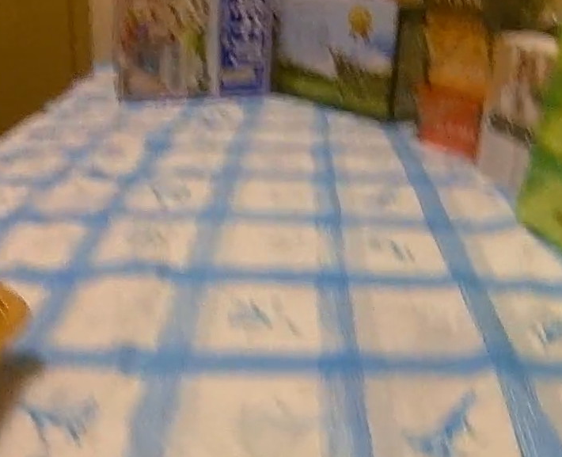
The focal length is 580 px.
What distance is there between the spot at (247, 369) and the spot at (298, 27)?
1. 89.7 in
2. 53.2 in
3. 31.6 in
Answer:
3. 31.6 in
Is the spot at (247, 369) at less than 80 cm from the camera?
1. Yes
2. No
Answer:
1. Yes
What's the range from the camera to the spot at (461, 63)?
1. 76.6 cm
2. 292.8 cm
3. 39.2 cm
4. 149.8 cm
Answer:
1. 76.6 cm
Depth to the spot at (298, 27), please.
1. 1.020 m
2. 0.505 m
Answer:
1. 1.020 m
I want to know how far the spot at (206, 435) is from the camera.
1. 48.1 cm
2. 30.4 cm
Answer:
2. 30.4 cm
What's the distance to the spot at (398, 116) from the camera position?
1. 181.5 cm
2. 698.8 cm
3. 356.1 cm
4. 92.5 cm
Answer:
4. 92.5 cm
